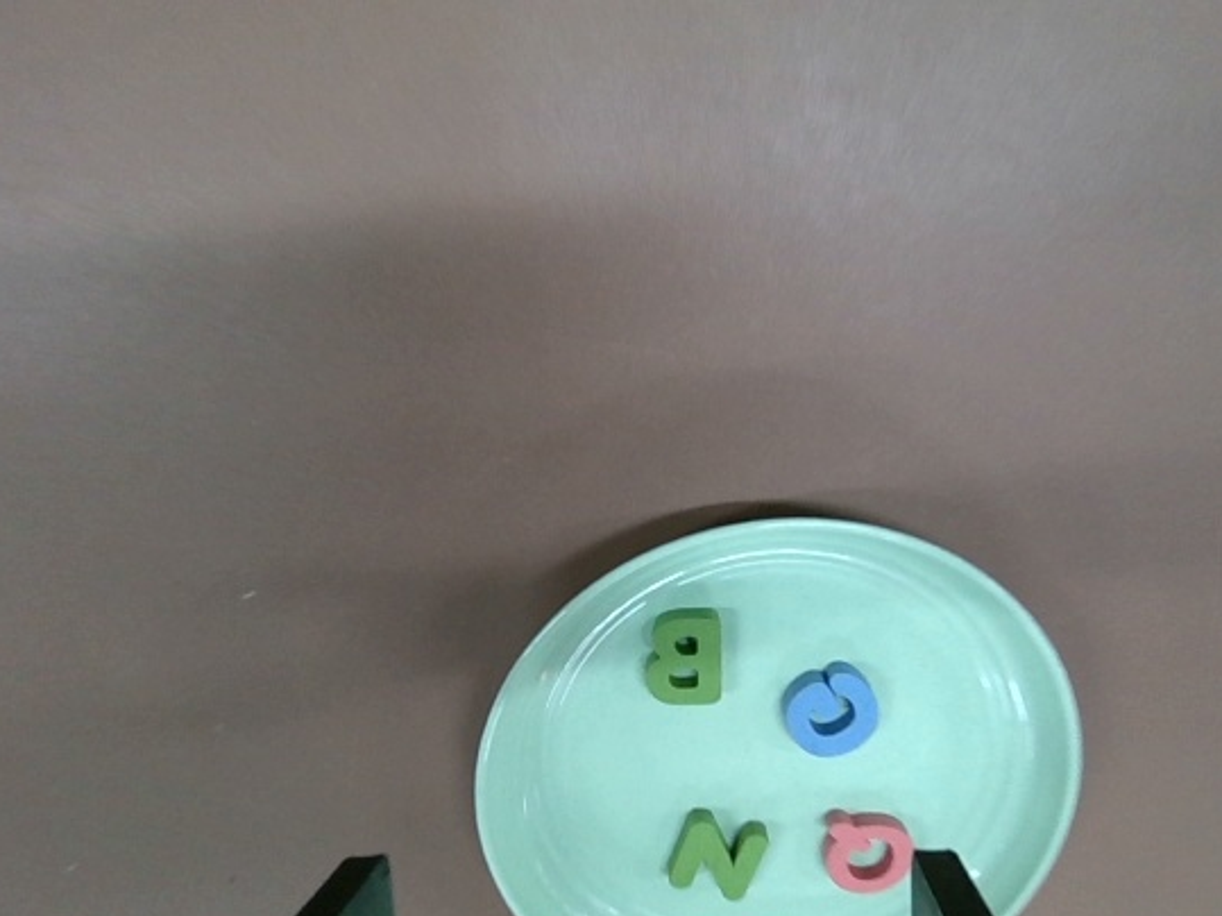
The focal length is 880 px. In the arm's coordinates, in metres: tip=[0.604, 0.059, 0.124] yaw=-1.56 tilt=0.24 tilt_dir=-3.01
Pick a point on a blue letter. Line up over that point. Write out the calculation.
Blue letter: at (833, 706)
Spot straight below the gripper: (659, 599)
Error right in the image ≈ 0.057 m
Error up in the image ≈ -0.040 m
Image right, in the arm's axes = (cos(yaw), sin(yaw)) = (cos(-1.56), sin(-1.56)) = (0.011, -1.000)
Image up, in the arm's axes = (-sin(yaw), cos(yaw)) = (1.000, 0.011)
Move = error right × image right + error up × image up = 0.057 × (0.011, -1.000) + (-0.040) × (1.000, 0.011) = (-0.039, -0.057) m
New position = tip + move = (0.604, 0.059) + (-0.039, -0.057) = (0.565, 0.002) m
Distance to move = √((-0.039)² + (-0.057)²) = 0.069 m
Already lined up (within 0.02 m)? 0.069 ≥ 0.02, so no
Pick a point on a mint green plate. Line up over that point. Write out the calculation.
Mint green plate: at (547, 747)
Spot straight below the gripper: (659, 599)
Error right in the image ≈ -0.039 m
Error up in the image ≈ -0.053 m
Image right, in the arm's axes = (cos(yaw), sin(yaw)) = (cos(-1.56), sin(-1.56)) = (0.011, -1.000)
Image up, in the arm's axes = (-sin(yaw), cos(yaw)) = (1.000, 0.011)
Move = error right × image right + error up × image up = -0.039 × (0.011, -1.000) + (-0.053) × (1.000, 0.011) = (-0.053, 0.038) m
New position = tip + move = (0.604, 0.059) + (-0.053, 0.038) = (0.551, 0.097) m
Distance to move = √((-0.053)² + 0.038²) = 0.065 m
Already lined up (within 0.02 m)? 0.065 ≥ 0.02, so no
